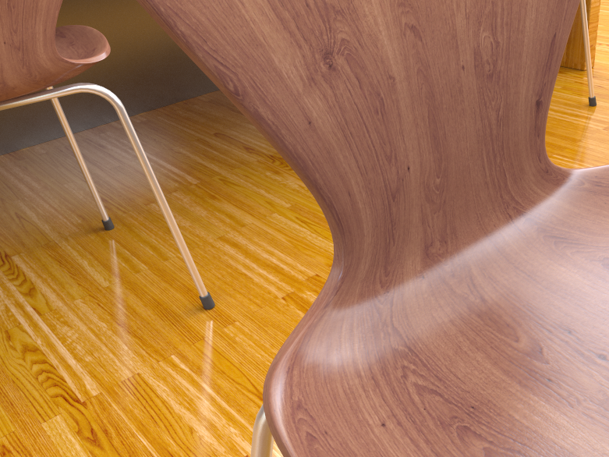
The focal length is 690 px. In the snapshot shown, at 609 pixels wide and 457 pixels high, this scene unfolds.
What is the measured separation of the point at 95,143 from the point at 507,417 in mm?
1570

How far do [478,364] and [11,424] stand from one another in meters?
0.72

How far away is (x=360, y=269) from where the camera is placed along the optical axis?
37cm

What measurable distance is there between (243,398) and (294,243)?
0.38m

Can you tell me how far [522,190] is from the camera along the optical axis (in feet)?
1.46

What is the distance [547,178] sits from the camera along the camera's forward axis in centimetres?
46

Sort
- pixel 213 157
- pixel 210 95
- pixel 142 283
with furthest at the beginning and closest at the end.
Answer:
pixel 210 95 > pixel 213 157 > pixel 142 283

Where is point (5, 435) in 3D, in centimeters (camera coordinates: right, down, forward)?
(-36, 25, 87)

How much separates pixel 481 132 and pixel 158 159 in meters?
1.28

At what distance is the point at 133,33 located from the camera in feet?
5.96

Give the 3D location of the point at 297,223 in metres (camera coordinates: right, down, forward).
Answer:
(-0.01, -0.01, 1.27)

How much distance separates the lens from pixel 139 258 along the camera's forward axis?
1218mm

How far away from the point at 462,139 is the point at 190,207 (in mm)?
1019

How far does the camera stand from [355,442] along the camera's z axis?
30 centimetres

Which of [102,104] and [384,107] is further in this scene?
[102,104]

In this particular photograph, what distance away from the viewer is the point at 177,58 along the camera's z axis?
6.29 ft

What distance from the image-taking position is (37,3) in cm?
80

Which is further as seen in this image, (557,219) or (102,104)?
(102,104)

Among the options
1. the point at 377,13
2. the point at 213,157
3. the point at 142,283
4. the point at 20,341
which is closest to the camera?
the point at 377,13

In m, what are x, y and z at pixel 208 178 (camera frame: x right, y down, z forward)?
(-0.20, -0.11, 1.48)

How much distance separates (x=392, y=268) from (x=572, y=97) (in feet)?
4.97

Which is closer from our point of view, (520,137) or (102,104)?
(520,137)

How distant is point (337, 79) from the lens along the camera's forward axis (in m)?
0.34
